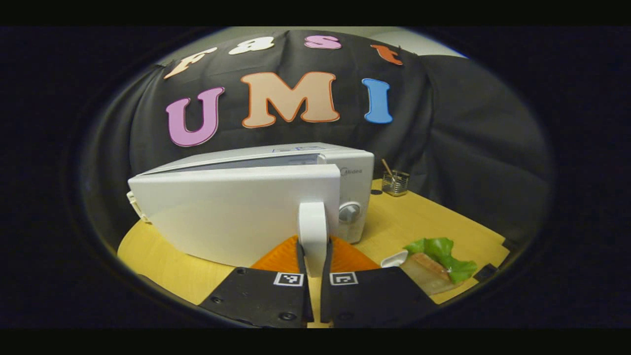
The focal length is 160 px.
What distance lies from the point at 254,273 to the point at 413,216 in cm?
48.4

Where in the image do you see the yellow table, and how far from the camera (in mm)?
[424,222], 366 mm

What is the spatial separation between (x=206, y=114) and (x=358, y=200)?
60.2 centimetres

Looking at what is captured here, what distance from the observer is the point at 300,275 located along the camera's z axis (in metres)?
0.074

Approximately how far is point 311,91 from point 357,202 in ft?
1.614

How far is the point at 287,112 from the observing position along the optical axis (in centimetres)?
51.1

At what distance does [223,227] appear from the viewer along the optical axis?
16.6 centimetres

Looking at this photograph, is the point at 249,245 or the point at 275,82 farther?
the point at 275,82

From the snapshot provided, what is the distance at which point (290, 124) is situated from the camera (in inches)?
20.99

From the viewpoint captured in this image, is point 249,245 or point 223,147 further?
point 223,147

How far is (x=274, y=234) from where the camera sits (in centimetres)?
16.9

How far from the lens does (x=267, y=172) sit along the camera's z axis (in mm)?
146

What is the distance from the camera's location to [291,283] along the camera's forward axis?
6.6 cm

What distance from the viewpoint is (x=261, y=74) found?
1.407 feet

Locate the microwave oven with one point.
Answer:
[256,207]

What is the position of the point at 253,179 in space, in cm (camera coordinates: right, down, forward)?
(-5.8, 0.0, 14.3)

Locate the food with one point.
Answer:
(434,259)

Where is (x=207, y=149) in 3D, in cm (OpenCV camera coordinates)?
(-40.9, -13.1, 49.5)

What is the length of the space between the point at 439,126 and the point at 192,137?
118.9 centimetres

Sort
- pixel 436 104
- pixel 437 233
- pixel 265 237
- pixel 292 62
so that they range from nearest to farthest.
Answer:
pixel 265 237 < pixel 437 233 < pixel 292 62 < pixel 436 104
